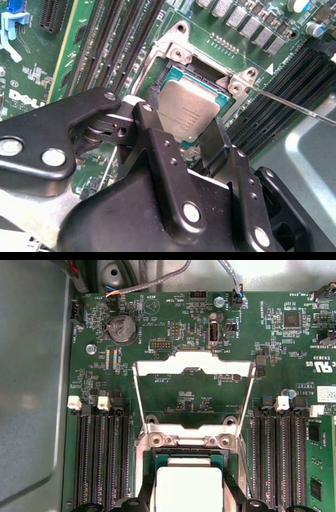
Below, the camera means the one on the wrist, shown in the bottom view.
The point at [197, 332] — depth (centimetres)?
16.8

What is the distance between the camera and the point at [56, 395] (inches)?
6.4

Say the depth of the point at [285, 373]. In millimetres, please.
160

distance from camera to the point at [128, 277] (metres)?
0.187

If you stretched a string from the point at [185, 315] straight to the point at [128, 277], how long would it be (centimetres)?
6.1

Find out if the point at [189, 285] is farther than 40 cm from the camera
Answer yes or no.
No.

